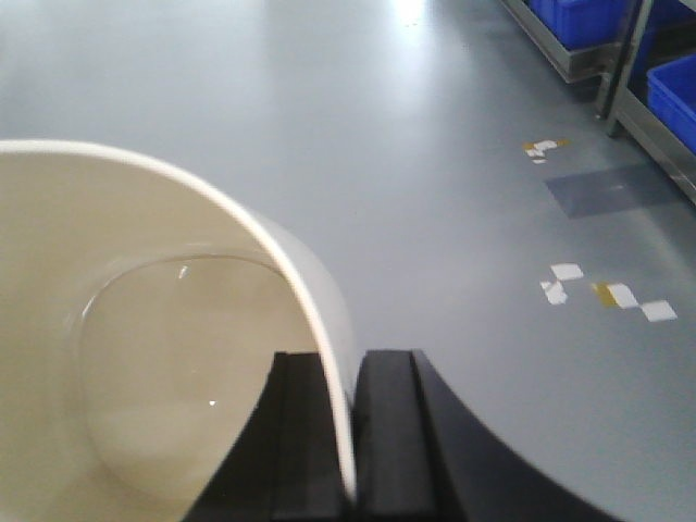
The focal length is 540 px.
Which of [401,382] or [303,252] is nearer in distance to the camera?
[401,382]

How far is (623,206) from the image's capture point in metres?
1.478

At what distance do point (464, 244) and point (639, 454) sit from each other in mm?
619

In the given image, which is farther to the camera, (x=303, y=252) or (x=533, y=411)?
(x=533, y=411)

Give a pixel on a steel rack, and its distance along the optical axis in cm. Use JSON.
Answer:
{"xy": [626, 66], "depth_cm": 154.2}

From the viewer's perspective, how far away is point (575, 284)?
4.306 ft

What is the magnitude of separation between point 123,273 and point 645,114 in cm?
161.9

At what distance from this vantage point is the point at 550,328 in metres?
1.226

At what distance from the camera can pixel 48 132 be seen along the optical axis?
6.554 ft

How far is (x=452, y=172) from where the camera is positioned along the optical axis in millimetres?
1640

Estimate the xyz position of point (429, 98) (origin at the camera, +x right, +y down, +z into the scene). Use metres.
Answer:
(0.294, -0.510, 1.924)

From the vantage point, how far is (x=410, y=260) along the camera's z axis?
1.410 metres

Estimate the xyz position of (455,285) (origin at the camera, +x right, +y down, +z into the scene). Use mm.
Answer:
(270, 110, 1340)

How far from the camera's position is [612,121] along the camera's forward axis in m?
1.656

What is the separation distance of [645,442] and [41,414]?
1.124 meters

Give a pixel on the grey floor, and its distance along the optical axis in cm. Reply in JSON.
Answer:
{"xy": [327, 121], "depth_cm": 188.5}

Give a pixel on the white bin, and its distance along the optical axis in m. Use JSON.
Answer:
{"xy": [164, 360], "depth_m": 0.191}

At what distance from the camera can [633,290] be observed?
4.150ft

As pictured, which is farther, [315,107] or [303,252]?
[315,107]

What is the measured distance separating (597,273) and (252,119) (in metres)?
1.243
